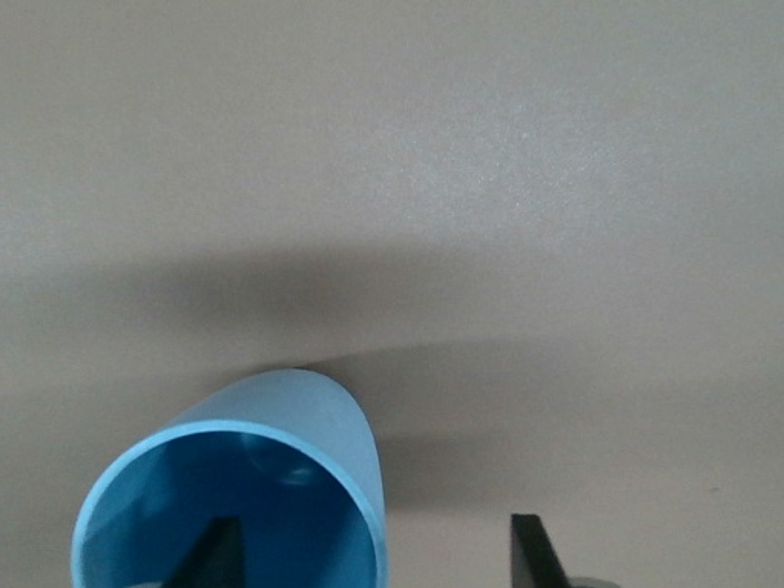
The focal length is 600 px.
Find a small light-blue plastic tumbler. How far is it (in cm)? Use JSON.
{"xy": [321, 571], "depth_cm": 19.4}
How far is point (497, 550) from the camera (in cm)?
25.3
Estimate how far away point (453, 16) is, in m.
0.217
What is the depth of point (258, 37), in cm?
21.8
